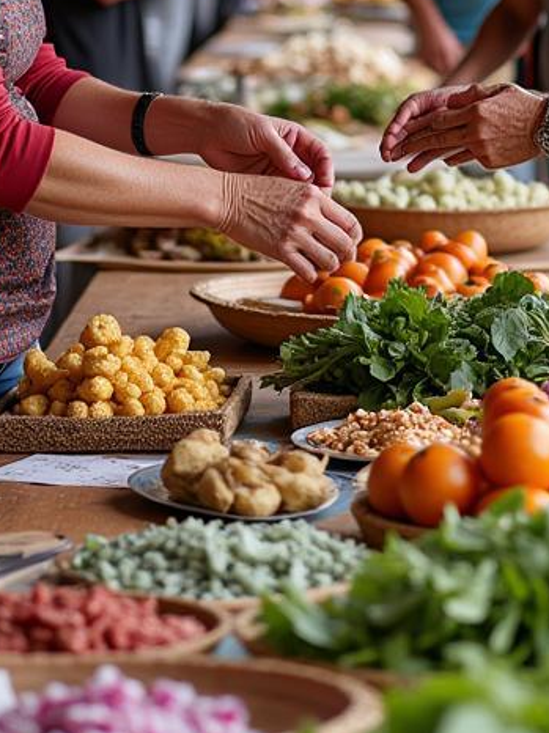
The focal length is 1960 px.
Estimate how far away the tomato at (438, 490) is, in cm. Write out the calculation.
Edge pixels: (435, 442), (435, 526)
True size ≈ 9.2 cm
Size in the image = 526 - 442 = 84 px
Depth = focal length · true size / size in the image = 1960 · 9.2 / 84 = 214.7 cm
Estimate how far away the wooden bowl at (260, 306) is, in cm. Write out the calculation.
Edge pixels: (189, 292), (333, 317)
True size ≈ 25.2 cm
Size in the image = √((333 - 189)² + (317 - 292)²) = 146 px
Depth = focal length · true size / size in the image = 1960 · 25.2 / 146 = 338.3 cm
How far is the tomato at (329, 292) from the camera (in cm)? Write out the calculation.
Edge pixels: (308, 311), (351, 279)
True size ≈ 9.1 cm
Size in the image = √((351 - 308)² + (311 - 279)²) = 54 px
Depth = focal length · true size / size in the image = 1960 · 9.1 / 54 = 330.3 cm
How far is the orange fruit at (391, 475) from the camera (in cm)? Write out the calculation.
Edge pixels: (400, 440), (384, 517)
True size ≈ 8.8 cm
Size in the image = √((400 - 384)² + (517 - 440)²) = 79 px
Depth = focal length · true size / size in the image = 1960 · 8.8 / 79 = 218.3 cm
